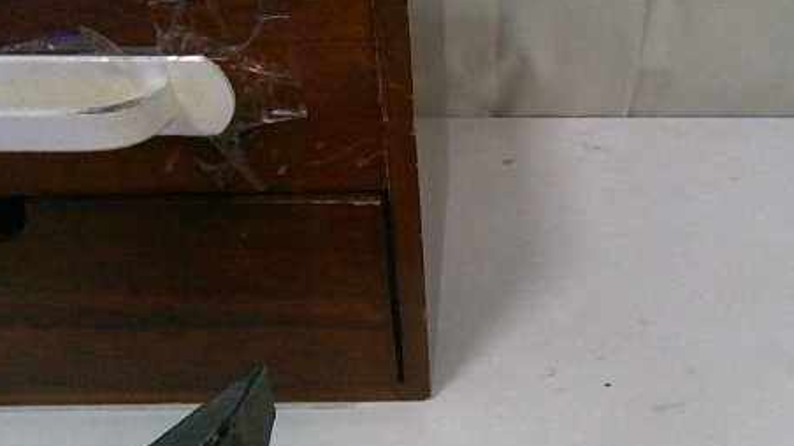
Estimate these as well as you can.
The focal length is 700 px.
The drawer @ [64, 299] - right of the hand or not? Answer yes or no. no
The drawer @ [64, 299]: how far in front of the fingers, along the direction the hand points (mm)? 169 millimetres forward.
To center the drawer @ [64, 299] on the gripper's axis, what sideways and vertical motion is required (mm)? 194 millimetres left, 109 millimetres down.
